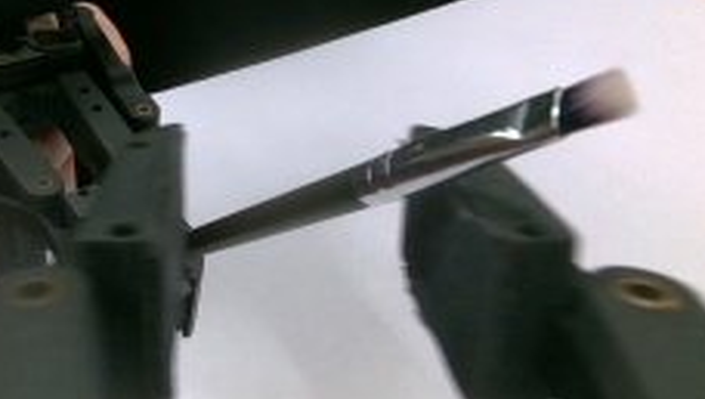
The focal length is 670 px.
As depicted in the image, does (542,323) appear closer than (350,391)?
Yes

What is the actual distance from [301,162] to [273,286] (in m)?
0.102

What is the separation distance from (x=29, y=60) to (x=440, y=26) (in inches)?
14.81

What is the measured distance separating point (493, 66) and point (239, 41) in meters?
0.593

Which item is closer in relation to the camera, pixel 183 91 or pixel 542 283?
pixel 542 283

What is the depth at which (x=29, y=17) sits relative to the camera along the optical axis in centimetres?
19.7

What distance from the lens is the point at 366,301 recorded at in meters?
0.285

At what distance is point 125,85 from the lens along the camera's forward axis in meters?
0.201

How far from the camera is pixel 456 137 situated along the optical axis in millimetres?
69

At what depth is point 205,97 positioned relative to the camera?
0.471 meters

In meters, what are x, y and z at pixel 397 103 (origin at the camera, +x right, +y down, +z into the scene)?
(0.027, -0.060, 0.423)

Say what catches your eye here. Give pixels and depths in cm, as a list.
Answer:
- brush [403, 168]: 7.5 cm

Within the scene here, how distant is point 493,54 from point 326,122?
127 millimetres

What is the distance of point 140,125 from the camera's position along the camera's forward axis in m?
0.194

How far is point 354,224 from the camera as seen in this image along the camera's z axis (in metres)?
0.328

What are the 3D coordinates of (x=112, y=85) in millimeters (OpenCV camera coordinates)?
(-75, -35, 199)

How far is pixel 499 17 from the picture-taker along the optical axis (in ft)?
1.680

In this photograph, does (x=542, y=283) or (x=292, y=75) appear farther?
(x=292, y=75)
